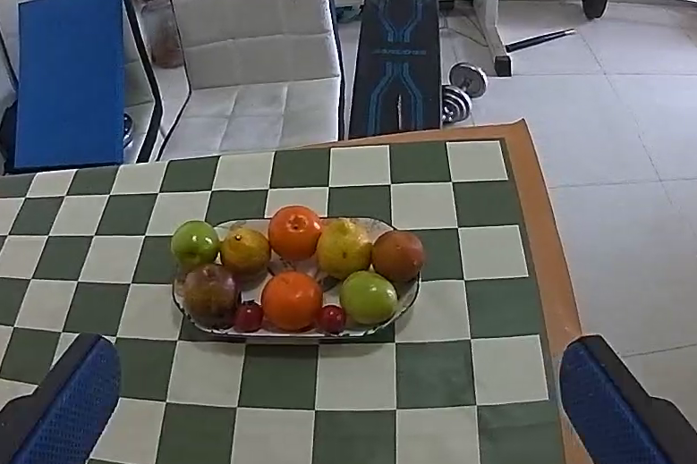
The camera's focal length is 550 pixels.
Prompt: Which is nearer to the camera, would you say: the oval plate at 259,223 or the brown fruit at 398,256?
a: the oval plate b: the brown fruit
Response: b: the brown fruit

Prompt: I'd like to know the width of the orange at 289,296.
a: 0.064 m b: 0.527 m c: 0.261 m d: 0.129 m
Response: a: 0.064 m

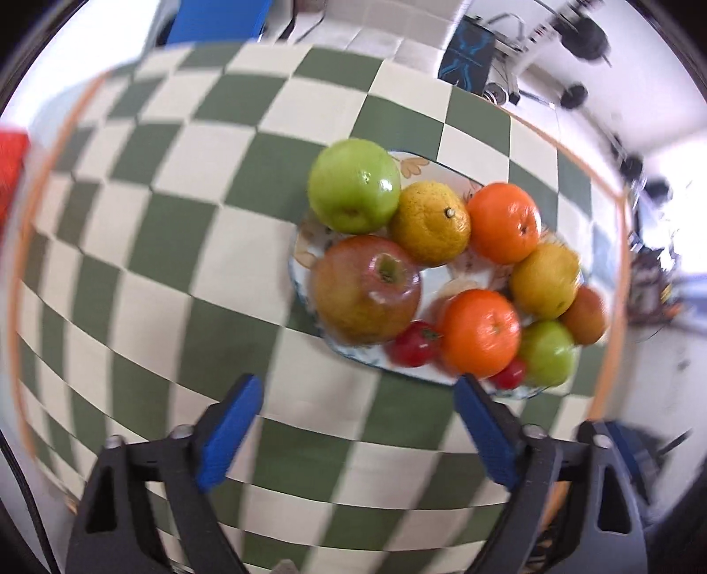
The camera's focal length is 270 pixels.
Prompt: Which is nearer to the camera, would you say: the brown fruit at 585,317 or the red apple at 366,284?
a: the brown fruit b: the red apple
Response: b: the red apple

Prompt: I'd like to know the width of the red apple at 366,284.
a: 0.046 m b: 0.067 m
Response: b: 0.067 m

